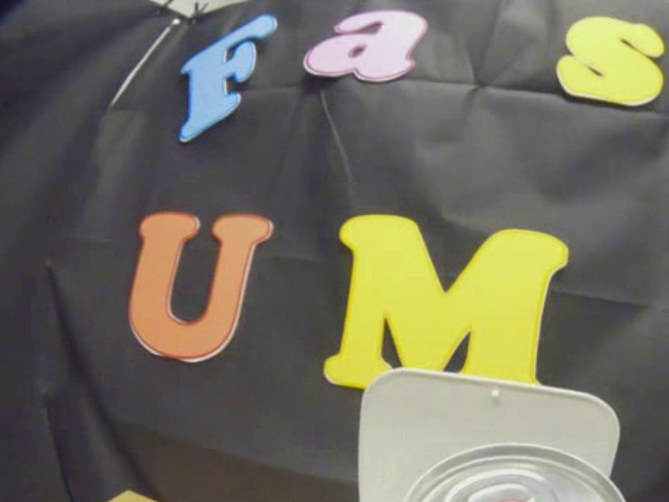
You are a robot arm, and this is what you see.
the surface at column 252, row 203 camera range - 80.9 centimeters
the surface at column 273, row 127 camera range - 83.5 centimeters
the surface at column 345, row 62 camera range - 82.8 centimeters
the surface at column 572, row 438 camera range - 24.6 centimeters
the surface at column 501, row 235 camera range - 63.4 centimeters
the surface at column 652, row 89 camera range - 61.2 centimeters
